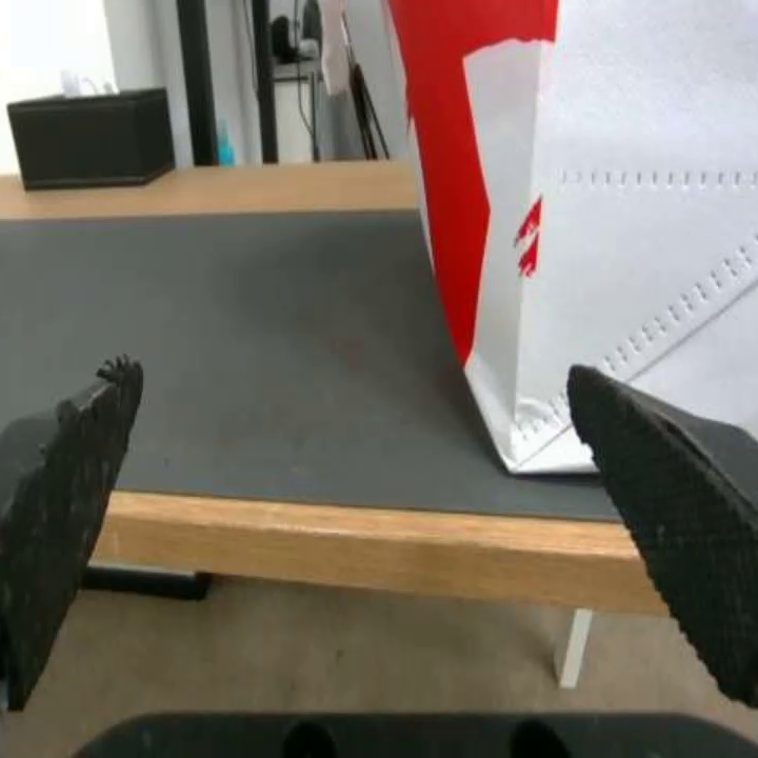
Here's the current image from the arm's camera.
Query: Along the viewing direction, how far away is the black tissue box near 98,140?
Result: Roughly 0.749 m
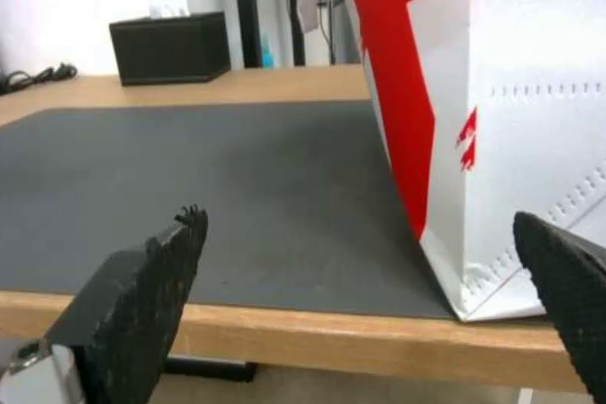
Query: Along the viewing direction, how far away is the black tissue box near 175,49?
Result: Roughly 0.749 m
